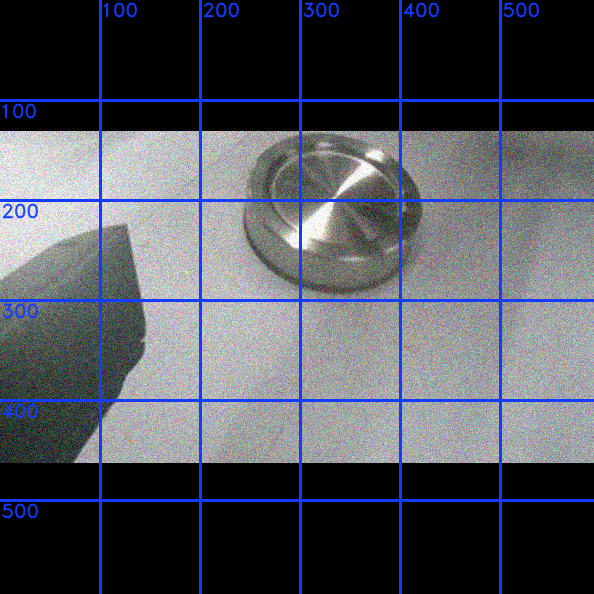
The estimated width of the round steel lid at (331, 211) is 67mm.
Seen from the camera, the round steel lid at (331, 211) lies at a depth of 188mm.
